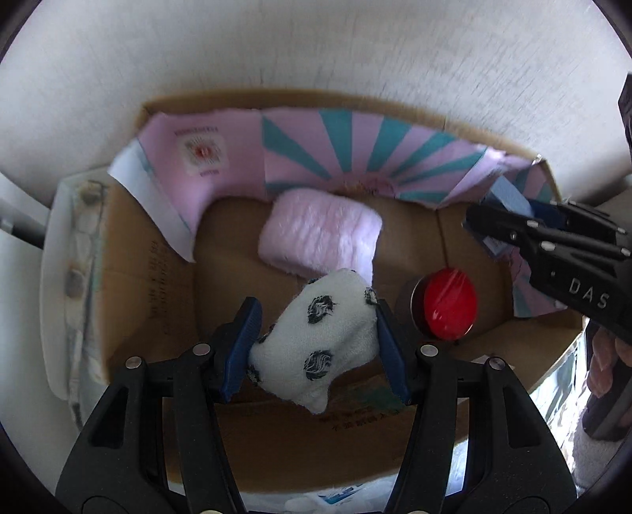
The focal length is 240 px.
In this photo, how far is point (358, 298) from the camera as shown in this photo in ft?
0.351

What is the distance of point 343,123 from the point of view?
11.5cm

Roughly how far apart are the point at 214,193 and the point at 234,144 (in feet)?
0.171

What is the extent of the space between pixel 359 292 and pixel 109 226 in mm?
117

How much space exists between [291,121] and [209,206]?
0.097m

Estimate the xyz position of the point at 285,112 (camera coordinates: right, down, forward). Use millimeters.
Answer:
(-16, -70, 107)

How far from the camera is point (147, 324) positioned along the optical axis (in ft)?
0.320

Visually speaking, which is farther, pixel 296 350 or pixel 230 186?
pixel 230 186

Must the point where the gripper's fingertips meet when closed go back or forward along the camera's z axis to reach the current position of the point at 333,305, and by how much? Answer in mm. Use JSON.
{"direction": "back", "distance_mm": 26}

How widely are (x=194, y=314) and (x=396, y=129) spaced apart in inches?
6.97

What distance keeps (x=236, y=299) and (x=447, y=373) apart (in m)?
0.141

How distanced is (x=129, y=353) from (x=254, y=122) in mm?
129

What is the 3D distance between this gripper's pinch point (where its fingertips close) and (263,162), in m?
0.096

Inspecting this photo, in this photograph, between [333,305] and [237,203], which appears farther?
[237,203]

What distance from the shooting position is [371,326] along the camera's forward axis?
4.06 inches

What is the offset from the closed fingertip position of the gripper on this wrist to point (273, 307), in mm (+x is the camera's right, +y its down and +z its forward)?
(-30, 5, 34)

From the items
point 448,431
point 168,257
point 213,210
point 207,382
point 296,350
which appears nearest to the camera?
point 448,431

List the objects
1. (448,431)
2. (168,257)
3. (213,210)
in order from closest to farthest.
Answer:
(448,431) → (168,257) → (213,210)

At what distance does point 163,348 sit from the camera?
0.354 feet

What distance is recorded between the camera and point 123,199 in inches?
3.31

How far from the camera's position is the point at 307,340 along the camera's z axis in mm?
95

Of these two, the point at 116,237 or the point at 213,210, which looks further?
the point at 213,210

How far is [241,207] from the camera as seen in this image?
0.179 m

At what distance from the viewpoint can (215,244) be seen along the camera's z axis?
0.556ft

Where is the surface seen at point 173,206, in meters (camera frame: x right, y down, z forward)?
(-0.087, -0.027, 0.128)

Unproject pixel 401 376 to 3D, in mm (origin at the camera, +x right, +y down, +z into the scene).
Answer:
(28, 42, 70)

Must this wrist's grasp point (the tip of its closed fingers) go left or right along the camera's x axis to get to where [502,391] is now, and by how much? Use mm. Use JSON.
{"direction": "right", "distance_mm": 58}
